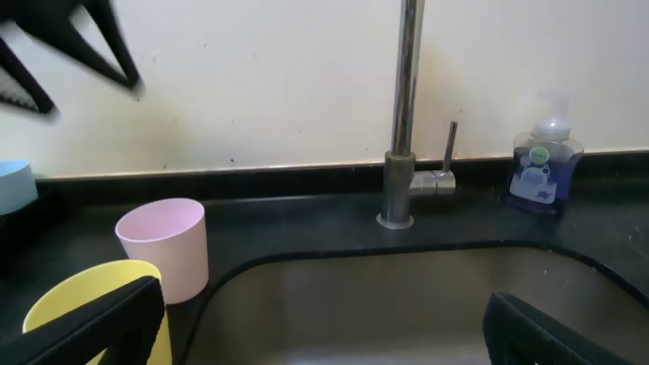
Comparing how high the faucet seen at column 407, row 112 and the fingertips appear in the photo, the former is higher.
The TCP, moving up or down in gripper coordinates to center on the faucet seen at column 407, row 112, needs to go 3 cm down.
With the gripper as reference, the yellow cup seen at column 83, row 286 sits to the left.
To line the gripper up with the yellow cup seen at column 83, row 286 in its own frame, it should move 18 cm left and 10 cm down.
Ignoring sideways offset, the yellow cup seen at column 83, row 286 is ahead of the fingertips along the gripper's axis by 10 cm.
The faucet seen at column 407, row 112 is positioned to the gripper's right.
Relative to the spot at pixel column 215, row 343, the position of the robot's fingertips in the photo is higher.
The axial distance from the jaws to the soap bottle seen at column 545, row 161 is 33 cm.
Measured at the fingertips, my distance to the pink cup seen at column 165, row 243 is 23 cm.
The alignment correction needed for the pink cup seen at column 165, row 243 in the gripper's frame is 14 cm left and 10 cm down.
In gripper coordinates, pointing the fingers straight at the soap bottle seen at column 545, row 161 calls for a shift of 28 cm right and 10 cm down.
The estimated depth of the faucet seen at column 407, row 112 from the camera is 37 cm.
